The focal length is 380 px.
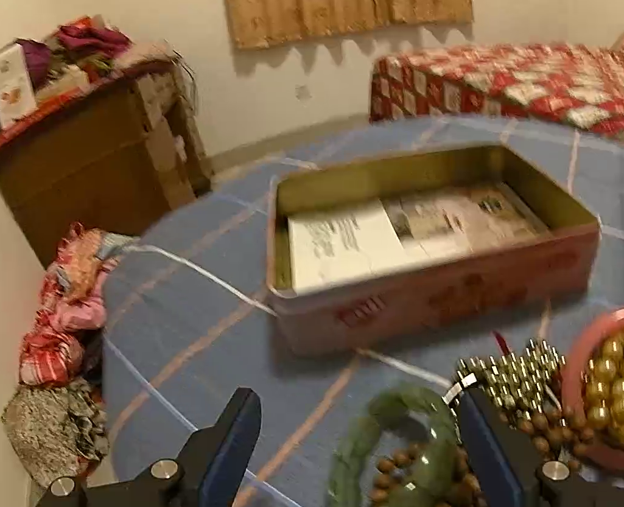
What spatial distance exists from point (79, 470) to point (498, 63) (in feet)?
5.322

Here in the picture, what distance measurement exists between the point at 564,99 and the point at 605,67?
74.5 cm

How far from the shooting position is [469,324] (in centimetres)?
19.5

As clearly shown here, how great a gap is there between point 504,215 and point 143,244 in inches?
13.83

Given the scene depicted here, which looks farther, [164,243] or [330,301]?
[164,243]

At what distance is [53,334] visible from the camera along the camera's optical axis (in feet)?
2.830

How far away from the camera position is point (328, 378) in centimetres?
18.8

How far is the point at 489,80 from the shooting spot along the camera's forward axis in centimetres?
74.3

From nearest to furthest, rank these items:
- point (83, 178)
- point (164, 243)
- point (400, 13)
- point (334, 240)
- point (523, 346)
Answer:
1. point (523, 346)
2. point (334, 240)
3. point (164, 243)
4. point (83, 178)
5. point (400, 13)

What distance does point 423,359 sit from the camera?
184 millimetres

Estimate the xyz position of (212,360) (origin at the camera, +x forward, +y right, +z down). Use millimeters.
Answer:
(209, -60, 61)

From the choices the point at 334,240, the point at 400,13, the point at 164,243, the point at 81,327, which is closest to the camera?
the point at 334,240

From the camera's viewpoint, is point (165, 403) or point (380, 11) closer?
point (165, 403)

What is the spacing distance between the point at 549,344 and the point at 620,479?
0.086 metres

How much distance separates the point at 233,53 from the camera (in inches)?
76.95

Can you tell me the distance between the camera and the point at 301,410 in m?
0.174

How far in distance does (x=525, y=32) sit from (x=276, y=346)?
296.1cm

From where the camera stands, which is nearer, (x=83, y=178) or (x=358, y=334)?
(x=358, y=334)

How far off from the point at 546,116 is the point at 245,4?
72.63 inches

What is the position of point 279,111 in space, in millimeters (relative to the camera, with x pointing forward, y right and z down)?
(2227, -217, -889)

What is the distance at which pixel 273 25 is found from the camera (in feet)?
6.085

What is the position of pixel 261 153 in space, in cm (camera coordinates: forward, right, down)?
(233.1, -33.0, -64.0)

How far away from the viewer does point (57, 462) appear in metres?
0.676
